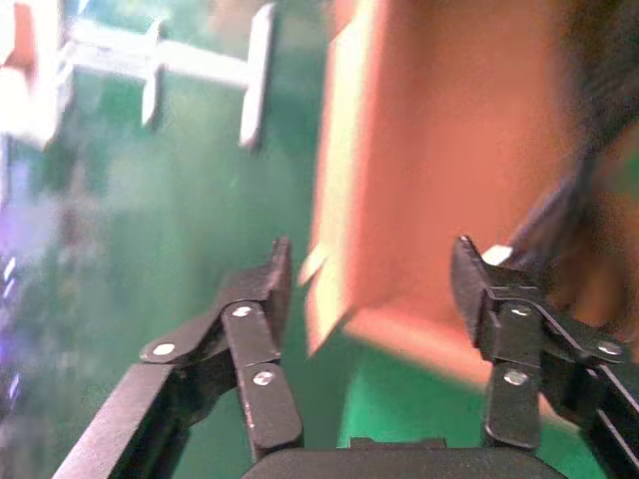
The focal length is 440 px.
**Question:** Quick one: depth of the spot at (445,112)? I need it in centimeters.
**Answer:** Somewhere near 29.2 centimeters.

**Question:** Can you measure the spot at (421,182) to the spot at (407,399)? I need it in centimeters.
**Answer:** approx 17.2 centimeters

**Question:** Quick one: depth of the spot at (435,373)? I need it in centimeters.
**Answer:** About 31.9 centimeters.

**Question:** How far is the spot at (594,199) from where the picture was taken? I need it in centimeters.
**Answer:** It's roughly 22.1 centimeters from the lens.

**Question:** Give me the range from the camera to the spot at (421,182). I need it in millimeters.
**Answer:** It's about 310 millimeters away.

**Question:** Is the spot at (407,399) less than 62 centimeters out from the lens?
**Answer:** Yep.

